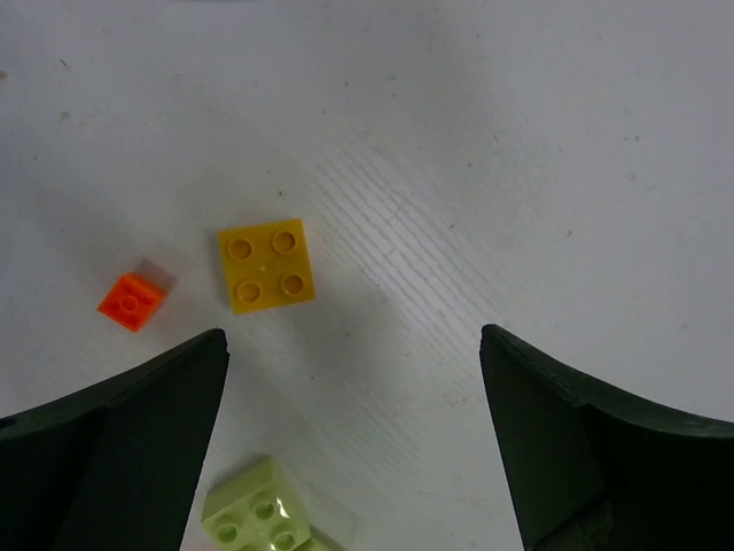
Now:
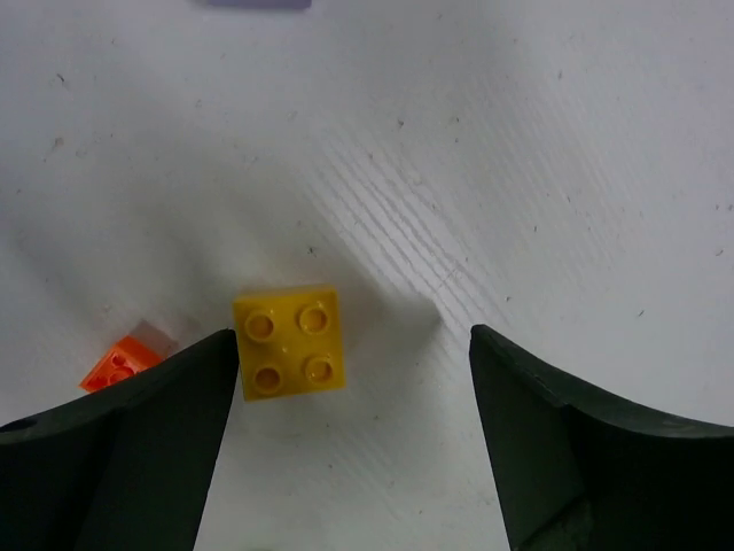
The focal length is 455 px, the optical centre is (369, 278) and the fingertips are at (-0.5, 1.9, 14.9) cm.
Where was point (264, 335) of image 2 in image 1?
[244, 257]
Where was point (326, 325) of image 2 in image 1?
[294, 245]
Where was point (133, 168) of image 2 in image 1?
[127, 132]
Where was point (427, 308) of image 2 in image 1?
[382, 237]
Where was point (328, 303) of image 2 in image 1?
[295, 229]
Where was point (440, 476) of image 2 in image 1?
[409, 383]
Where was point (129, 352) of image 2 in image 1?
[135, 281]
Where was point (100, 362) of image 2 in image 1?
[112, 290]
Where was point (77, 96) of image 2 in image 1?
[78, 77]
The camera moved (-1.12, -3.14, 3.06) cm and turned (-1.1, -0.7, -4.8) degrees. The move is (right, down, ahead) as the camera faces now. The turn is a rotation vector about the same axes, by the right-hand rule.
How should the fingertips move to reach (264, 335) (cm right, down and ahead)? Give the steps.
Match in image 1: (244, 257)
Lens distortion: small
Corrected for the turn = (244, 257) rotated by (1.1, 0.7, 4.8) degrees = (252, 238)
Disparity in y = 238 − 335 = -97 px
Pixels from centre = 238 − 278 = -40 px
Depth = (focal length × move down − pixels from centre × move ahead) / disparity = (455 × (-3.14) − (-40) × 3.06) / (-97) = (-1428.7 − (-122.4)) / (-97) = -1306.3 / (-97) = 13.5 cm
Right of the camera = (x − centre x) × depth / focal length = (264 − 369) × 13.5 / 455 = -3.1 cm
Down from the camera = (y − centre y) × depth / focal length = (335 − 278) × 13.5 / 455 = 1.7 cm
Offset = (right, down, depth) − fingertips = (-3.1, 1.7, 13.5) − (-0.5, 1.9, 14.9) = (-2.6, -0.2, -1.4) cm
Between the fingers? maybe
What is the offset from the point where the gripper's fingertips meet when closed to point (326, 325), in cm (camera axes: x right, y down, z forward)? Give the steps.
Match in image 1: (294, 245)
Lens distortion: small
Corrected for the turn = (294, 245) rotated by (1.1, 0.7, 4.8) degrees = (303, 230)
Disparity in y = 230 − 325 = -95 px
Pixels from centre = 230 − 278 = -48 px
Depth = (focal length × move down − pixels from centre × move ahead) / disparity = (455 × (-3.14) − (-48) × 3.06) / (-95) = (-1428.7 − (-146.88)) / (-95) = -1281.82 / (-95) = 13.5 cm
Right of the camera = (x − centre x) × depth / focal length = (326 − 369) × 13.5 / 455 = -1.3 cm
Down from the camera = (y − centre y) × depth / focal length = (325 − 278) × 13.5 / 455 = 1.4 cm
Offset = (right, down, depth) − fingertips = (-1.3, 1.4, 13.5) − (-0.5, 1.9, 14.9) = (-0.8, -0.5, -1.4) cm
Between the fingers? maybe
